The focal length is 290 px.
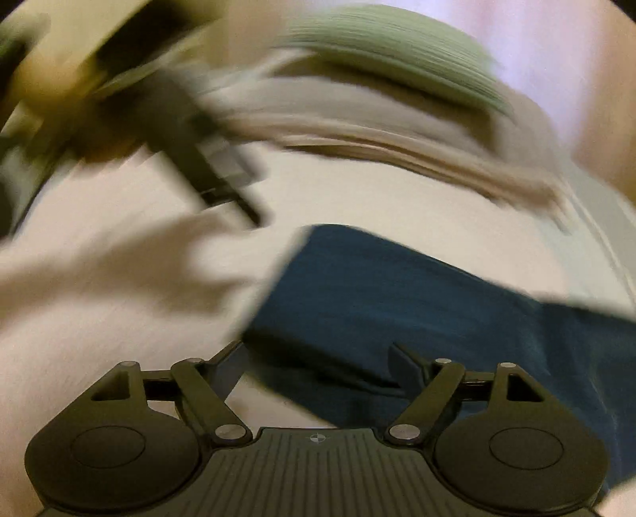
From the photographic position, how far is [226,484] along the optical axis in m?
0.042

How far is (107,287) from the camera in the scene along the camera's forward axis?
0.244 m

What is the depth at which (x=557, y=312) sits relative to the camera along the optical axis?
247 millimetres

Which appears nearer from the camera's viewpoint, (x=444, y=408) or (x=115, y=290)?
(x=444, y=408)

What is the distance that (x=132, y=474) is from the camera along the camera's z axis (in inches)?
1.57

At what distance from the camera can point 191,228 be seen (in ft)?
1.027

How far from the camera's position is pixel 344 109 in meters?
0.448

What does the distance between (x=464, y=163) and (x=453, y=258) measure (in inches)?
8.99

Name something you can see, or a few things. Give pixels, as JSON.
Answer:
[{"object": "jeans", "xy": [398, 302]}]

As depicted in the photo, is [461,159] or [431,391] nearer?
[431,391]

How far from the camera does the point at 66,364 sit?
18.2 cm

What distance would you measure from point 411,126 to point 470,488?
1.691 ft

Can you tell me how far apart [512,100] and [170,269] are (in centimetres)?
64.7

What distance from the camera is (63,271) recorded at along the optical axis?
0.818ft

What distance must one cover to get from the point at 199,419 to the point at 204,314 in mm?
187

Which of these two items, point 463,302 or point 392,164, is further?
point 392,164

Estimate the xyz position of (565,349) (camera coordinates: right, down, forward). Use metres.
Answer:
(0.250, 0.070, 0.212)

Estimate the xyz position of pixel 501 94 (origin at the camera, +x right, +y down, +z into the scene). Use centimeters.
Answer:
(32.6, -31.7, 36.7)
